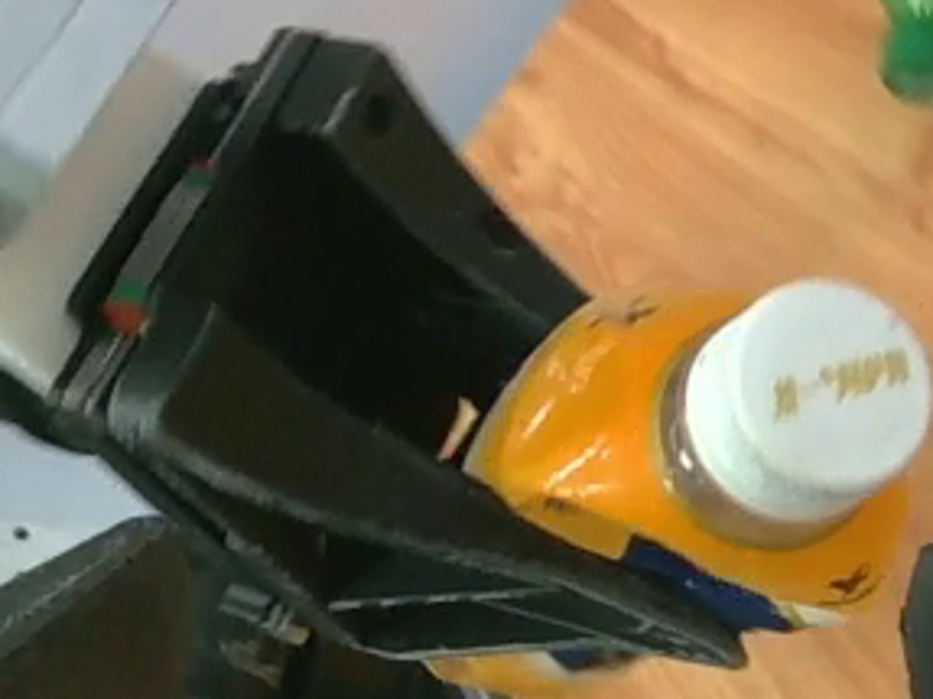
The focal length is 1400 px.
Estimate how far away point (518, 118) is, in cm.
78.3
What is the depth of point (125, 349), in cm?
21.6
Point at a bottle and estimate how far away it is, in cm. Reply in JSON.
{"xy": [700, 434], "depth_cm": 19.1}
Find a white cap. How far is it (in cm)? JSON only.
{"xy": [807, 408], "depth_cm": 18.3}
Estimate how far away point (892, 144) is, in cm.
56.0
